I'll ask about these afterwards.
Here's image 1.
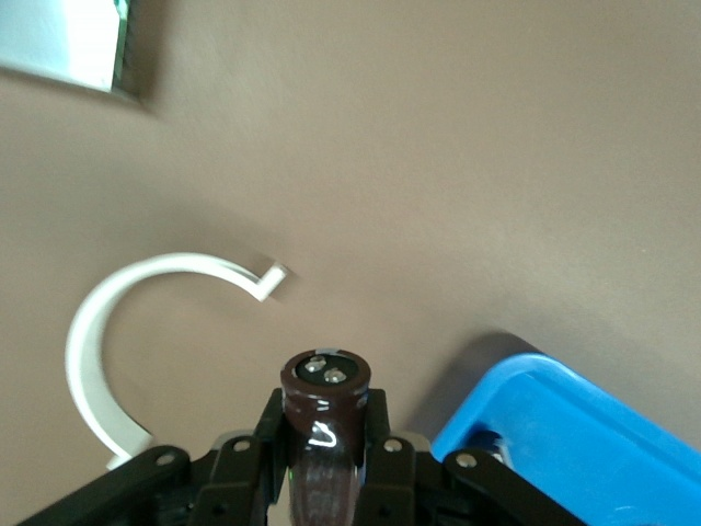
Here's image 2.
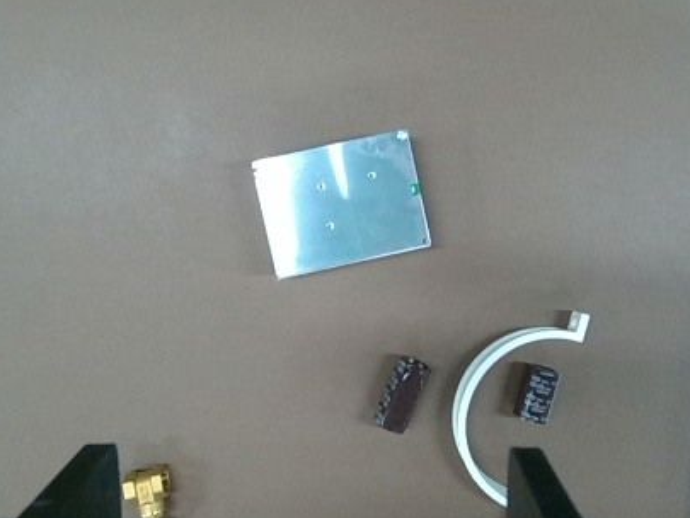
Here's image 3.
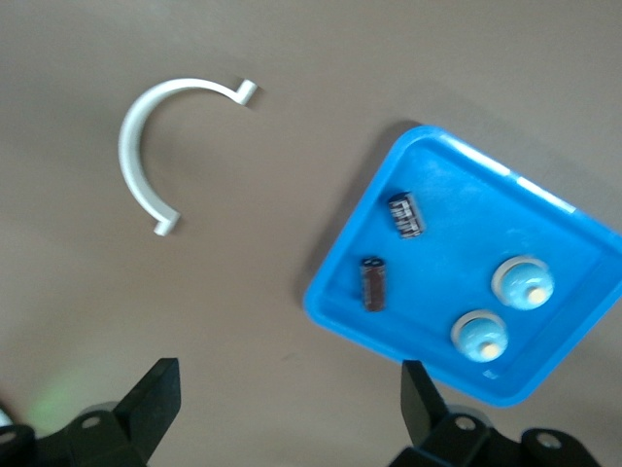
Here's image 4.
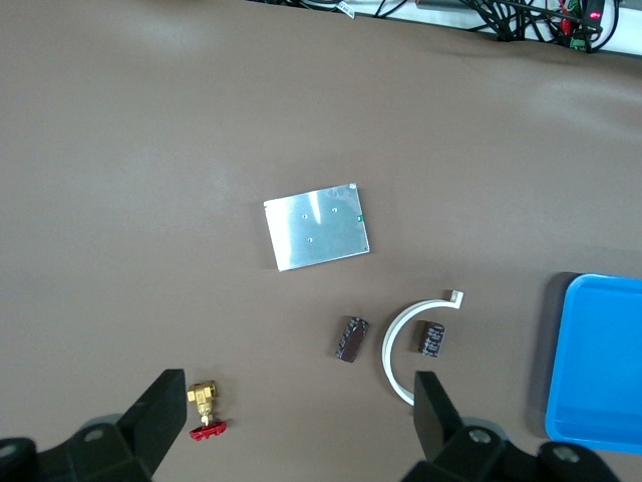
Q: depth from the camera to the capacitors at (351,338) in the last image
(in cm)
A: The capacitors at (351,338) in the last image sits 56.1 cm from the camera.
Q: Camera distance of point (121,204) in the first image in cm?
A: The camera sees point (121,204) in the first image at a depth of 29.5 cm.
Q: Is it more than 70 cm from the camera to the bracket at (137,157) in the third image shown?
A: nope
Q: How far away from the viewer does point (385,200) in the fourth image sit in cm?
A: In camera coordinates, point (385,200) in the fourth image has a depth of 58.1 cm.
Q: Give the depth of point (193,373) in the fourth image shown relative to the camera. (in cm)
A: The distance between the lens and point (193,373) in the fourth image shown is 57.8 cm.
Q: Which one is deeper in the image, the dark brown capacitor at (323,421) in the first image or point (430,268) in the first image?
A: Of point (430,268) in the first image and the dark brown capacitor at (323,421) in the first image, the camera is farther from point (430,268) in the first image.
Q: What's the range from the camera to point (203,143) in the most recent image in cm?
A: Point (203,143) in the most recent image is at a depth of 56.4 cm.
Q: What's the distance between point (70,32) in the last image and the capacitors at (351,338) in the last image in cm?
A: In the real scene, point (70,32) in the last image and the capacitors at (351,338) in the last image are separated by 59.2 cm, point to point.
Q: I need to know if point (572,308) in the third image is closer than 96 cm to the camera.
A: yep
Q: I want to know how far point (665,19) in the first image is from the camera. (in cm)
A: The depth at point (665,19) in the first image is 28.2 cm.
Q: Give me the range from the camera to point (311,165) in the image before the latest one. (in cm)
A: Looking through the camera, point (311,165) in the image before the latest one is about 42.4 cm away.
